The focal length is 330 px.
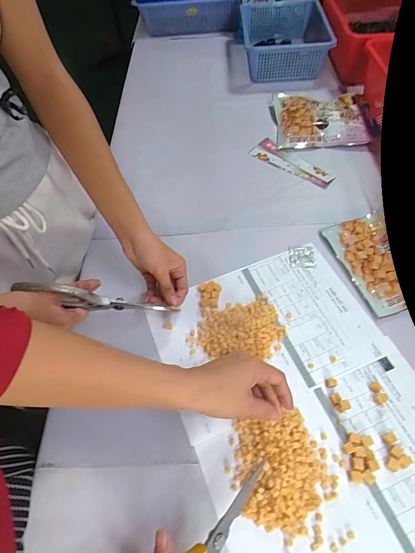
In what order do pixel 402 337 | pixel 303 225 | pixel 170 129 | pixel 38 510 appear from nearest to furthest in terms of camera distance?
pixel 38 510
pixel 402 337
pixel 303 225
pixel 170 129

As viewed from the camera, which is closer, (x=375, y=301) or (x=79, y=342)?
(x=79, y=342)

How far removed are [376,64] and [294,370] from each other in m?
0.74

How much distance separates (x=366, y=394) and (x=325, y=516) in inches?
5.80

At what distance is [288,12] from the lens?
1.01 m

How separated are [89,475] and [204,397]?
8.07 inches

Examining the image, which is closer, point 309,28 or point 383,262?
point 383,262

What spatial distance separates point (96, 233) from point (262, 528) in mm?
486

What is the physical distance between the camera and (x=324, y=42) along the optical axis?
80.6cm

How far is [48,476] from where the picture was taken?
0.39m

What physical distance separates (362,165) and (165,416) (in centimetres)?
58.9

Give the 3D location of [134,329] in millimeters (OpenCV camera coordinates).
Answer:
(-110, 80, 501)

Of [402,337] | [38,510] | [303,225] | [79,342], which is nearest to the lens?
[79,342]

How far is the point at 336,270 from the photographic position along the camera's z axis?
0.54m

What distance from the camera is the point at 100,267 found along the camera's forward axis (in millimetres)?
572

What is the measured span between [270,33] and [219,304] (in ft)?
3.21

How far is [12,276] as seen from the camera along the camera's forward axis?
16.72 inches

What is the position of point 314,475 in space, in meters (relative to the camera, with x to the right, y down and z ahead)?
(0.120, 0.222, 0.373)

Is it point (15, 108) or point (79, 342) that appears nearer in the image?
point (79, 342)

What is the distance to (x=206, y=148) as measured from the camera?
0.72m

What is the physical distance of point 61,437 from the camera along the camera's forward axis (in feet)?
1.37

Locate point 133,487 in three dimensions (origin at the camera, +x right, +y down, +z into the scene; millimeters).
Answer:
(-85, 241, 380)

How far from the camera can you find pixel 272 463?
0.37 meters
